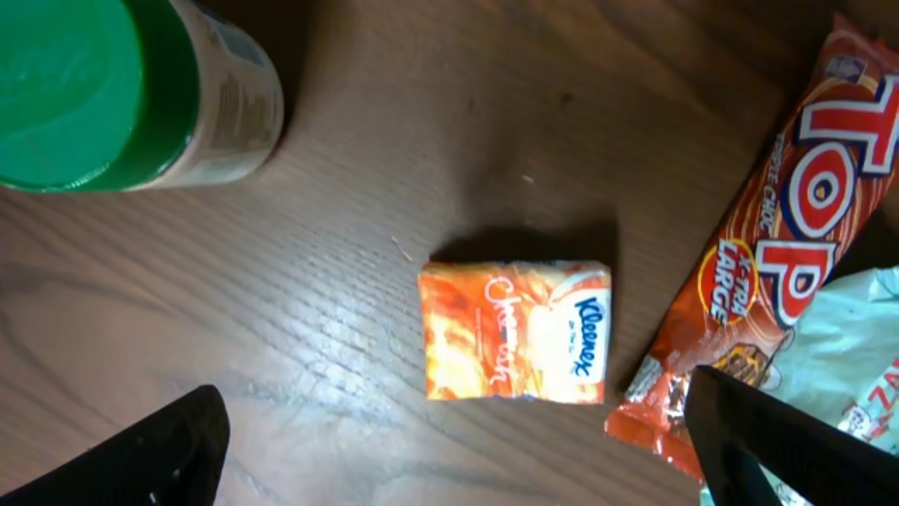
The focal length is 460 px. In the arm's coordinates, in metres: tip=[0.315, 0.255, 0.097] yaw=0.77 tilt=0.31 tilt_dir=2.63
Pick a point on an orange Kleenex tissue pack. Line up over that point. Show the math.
Orange Kleenex tissue pack: pixel (516, 331)
Where the gripper would land: (464, 318)
Gap right in the picture ≈ 0.019 m
Gap up in the picture ≈ -0.005 m
Picture right, in the arm's axes = (cos(yaw), sin(yaw)) = (cos(0.77), sin(0.77)) = (0.718, 0.696)
Picture up, in the arm's axes = (-sin(yaw), cos(yaw)) = (-0.696, 0.718)
Move = gap right * picture right + gap up * picture up = 0.019 * (0.718, 0.696) + (-0.005) * (-0.696, 0.718) = (0.017, 0.010) m
New position = tip + move = (0.315, 0.255) + (0.017, 0.010) = (0.332, 0.265) m
Distance to move = sqrt(0.017^2 + 0.010^2) = 0.01972 m
Already lined up (within 0.02 m)? 0.01972 < 0.02, so yes
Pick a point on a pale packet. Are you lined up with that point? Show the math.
Pale packet: pixel (850, 350)
Where the gripper would land: (464, 318)
Gap right in the picture ≈ 0.137 m
Gap up in the picture ≈ -0.008 m
Picture right, in the arm's axes = (cos(yaw), sin(yaw)) = (cos(0.77), sin(0.77)) = (0.718, 0.696)
Picture up, in the arm's axes = (-sin(yaw), cos(yaw)) = (-0.696, 0.718)
Move = gap right * picture right + gap up * picture up = 0.137 * (0.718, 0.696) + (-0.008) * (-0.696, 0.718) = (0.104, 0.090) m
New position = tip + move = (0.315, 0.255) + (0.104, 0.090) = (0.419, 0.345) m
Distance to move = sqrt(0.104^2 + 0.090^2) = 0.138 m
Lined up (within 0.02 m)? 0.138 >= 0.02, so no
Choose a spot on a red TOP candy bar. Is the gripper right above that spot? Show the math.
Red TOP candy bar: pixel (780, 241)
Where the gripper would land: (464, 318)
Gap right in the picture ≈ 0.111 m
Gap up in the picture ≈ 0.031 m
Picture right, in the arm's axes = (cos(yaw), sin(yaw)) = (cos(0.77), sin(0.77)) = (0.718, 0.696)
Picture up, in the arm's axes = (-sin(yaw), cos(yaw)) = (-0.696, 0.718)
Move = gap right * picture right + gap up * picture up = 0.111 * (0.718, 0.696) + 0.031 * (-0.696, 0.718) = (0.058, 0.100) m
New position = tip + move = (0.315, 0.255) + (0.058, 0.100) = (0.373, 0.355) m
Distance to move = sqrt(0.058^2 + 0.100^2) = 0.116 m
Lined up (within 0.02 m)? 0.116 >= 0.02, so no
